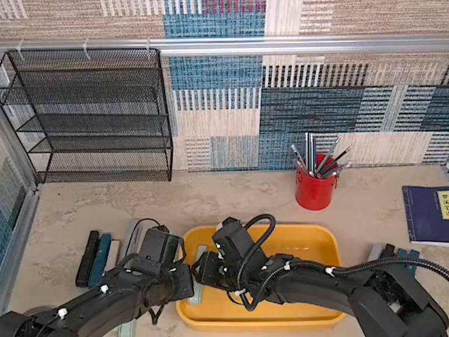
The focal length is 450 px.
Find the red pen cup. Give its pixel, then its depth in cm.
(313, 192), 111.5 cm
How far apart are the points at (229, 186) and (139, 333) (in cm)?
46.4
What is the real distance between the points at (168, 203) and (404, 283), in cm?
72.3
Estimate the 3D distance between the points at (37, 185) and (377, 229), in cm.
92.2
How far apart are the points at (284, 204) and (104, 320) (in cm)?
68.6
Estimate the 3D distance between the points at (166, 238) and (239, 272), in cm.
13.8
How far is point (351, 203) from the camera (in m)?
1.172
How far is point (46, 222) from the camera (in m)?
1.132
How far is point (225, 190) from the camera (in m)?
1.203
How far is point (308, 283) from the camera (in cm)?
66.6
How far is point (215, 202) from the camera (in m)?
1.168
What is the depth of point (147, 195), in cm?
118.8
